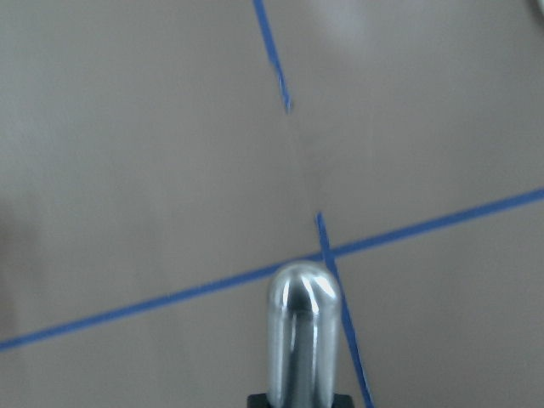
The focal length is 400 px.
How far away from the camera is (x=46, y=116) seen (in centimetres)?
35.6

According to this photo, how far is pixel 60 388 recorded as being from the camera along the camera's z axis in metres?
0.360

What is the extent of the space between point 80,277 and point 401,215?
0.287 m

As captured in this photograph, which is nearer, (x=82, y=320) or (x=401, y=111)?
(x=401, y=111)

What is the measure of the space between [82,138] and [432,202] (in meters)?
0.307

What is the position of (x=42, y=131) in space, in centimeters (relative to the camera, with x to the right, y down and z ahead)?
(-20.7, -6.8, 35.7)

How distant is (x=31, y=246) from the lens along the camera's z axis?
1.183 feet

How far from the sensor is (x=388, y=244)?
326 millimetres

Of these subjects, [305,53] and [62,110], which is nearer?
[305,53]

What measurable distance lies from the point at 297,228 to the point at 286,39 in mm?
159

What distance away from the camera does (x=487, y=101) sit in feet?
1.041

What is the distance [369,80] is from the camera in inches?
12.84

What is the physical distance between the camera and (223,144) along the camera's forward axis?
0.339 meters

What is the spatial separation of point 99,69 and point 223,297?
22.9 centimetres

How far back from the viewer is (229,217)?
0.340 m

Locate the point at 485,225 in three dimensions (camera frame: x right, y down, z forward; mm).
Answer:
(172, 16, 319)

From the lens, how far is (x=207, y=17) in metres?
0.337

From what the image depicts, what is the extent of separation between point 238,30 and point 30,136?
0.211m

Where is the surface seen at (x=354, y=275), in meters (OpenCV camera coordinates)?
(0.069, 0.058, 0.329)

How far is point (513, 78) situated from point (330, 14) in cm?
15.6
